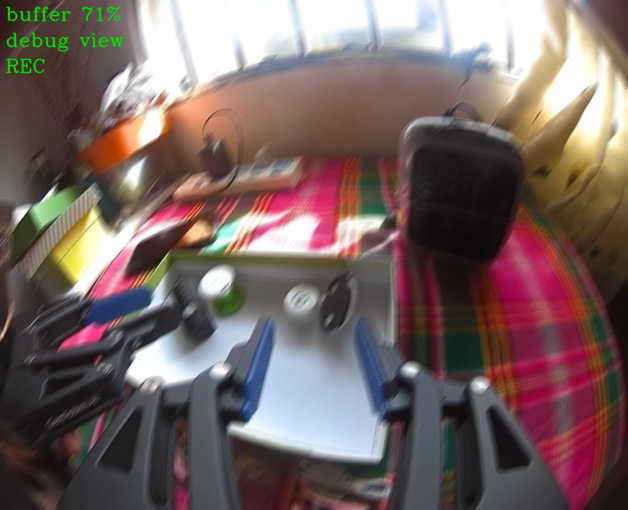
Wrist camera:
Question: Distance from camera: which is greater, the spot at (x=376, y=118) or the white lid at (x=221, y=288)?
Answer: spot at (x=376, y=118)

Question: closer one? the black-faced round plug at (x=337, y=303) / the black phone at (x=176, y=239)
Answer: black-faced round plug

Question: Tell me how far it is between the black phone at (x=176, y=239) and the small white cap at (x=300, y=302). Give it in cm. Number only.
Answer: 23.0

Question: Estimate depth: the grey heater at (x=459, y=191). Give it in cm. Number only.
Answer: 16.2

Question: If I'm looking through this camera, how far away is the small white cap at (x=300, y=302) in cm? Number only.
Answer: 18.9

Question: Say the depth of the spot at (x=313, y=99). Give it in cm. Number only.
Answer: 39.2

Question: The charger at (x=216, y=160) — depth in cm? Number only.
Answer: 37.4

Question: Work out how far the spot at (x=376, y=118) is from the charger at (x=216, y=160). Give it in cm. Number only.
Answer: 30.5

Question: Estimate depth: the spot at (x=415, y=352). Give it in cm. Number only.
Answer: 16.3

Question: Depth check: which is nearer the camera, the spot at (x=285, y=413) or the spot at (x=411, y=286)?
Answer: spot at (x=285, y=413)

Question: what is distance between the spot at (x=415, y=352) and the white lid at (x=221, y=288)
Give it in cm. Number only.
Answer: 16.5

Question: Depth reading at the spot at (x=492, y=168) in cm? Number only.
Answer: 13.6

